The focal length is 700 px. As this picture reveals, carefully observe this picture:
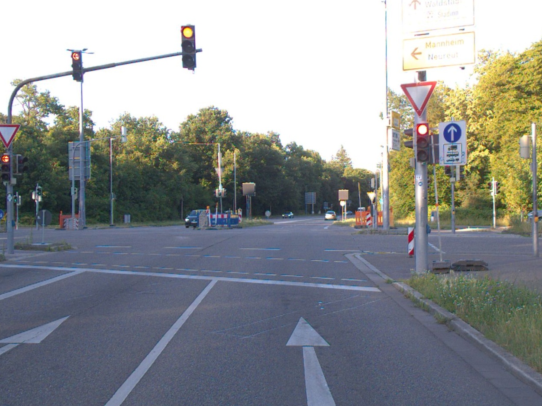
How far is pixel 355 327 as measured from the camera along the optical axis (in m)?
8.77

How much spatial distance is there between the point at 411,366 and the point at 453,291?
3.85m

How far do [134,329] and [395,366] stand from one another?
345 centimetres

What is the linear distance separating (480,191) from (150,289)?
1993 inches

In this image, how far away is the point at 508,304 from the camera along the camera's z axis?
30.8ft

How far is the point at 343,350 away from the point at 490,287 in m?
4.33

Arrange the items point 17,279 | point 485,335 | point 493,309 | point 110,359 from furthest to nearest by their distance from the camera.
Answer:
point 17,279 → point 493,309 → point 485,335 → point 110,359

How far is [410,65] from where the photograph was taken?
589 inches

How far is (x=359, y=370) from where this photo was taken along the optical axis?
6496 millimetres

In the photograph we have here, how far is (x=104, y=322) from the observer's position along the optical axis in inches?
362

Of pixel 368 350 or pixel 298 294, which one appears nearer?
pixel 368 350

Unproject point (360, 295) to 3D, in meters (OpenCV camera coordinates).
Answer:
(1.53, 1.51, 11.82)

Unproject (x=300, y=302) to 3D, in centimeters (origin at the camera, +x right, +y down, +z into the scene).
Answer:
(47, 150, 1095)

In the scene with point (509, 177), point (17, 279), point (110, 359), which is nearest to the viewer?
point (110, 359)

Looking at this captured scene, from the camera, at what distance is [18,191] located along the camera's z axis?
7641 centimetres

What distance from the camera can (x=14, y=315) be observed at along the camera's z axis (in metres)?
9.82

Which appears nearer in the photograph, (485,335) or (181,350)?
(181,350)

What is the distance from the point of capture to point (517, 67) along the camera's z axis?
210ft

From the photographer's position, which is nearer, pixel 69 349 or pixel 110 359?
pixel 110 359

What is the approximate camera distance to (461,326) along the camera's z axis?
8699 millimetres

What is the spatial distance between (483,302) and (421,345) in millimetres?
2107

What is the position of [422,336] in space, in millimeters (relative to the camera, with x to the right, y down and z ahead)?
(1797, 1505, 8224)

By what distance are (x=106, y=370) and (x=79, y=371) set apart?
0.84ft
